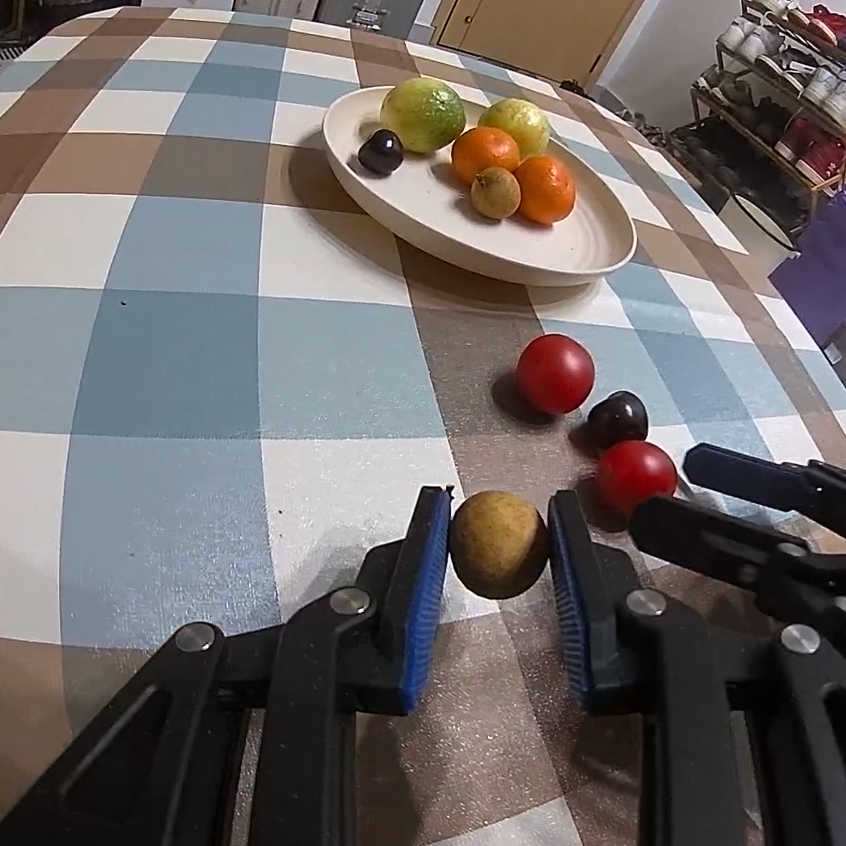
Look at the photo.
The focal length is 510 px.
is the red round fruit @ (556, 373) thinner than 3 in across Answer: Yes
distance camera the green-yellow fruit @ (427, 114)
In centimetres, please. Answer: Roughly 31.4 cm from the viewpoint.
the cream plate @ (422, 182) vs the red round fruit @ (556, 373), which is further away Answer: It's the cream plate.
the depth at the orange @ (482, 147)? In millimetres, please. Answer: Close to 323 mm.
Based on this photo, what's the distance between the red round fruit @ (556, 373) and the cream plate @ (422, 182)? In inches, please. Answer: Close to 7.1 in.
